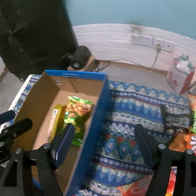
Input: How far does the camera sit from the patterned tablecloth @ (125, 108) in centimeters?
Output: Depth: 29.6cm.
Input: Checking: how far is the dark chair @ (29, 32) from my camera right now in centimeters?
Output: Around 43.7cm.
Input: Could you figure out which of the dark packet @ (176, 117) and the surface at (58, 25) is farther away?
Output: The more distant is the surface at (58, 25).
